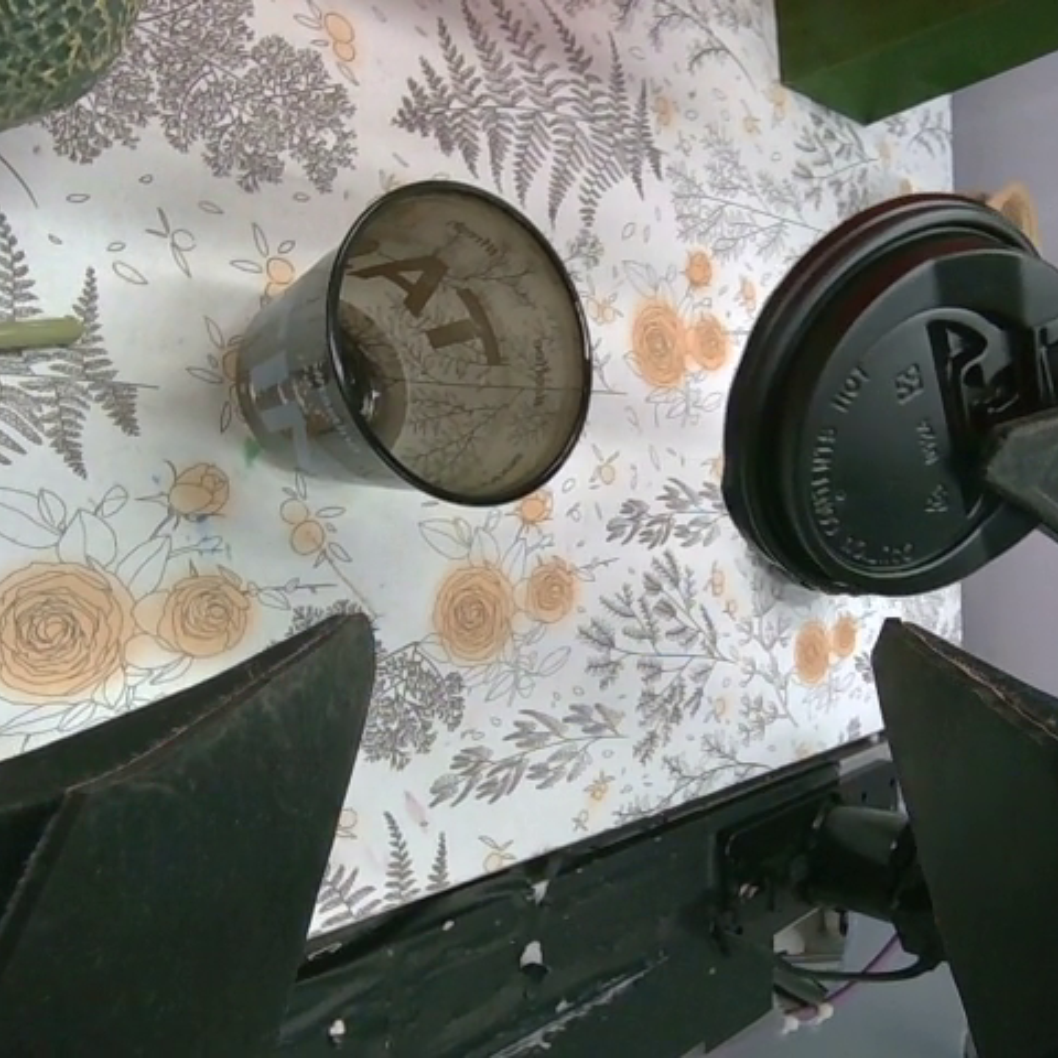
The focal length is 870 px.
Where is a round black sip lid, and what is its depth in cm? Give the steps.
Position in the image: (922, 329)
Endpoints: (829, 589), (980, 205)
Apparent size = √((980 - 829)² + (589 - 205)²) = 413 px
Real size ≈ 8.4 cm
Distance from the camera = focal length · real size / apparent size = 870 · 8.4 / 413 = 17.7 cm
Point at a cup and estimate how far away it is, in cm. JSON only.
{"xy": [422, 362], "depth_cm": 31.3}
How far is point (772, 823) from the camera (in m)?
0.496
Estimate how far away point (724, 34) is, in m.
0.481
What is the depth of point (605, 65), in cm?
41.1
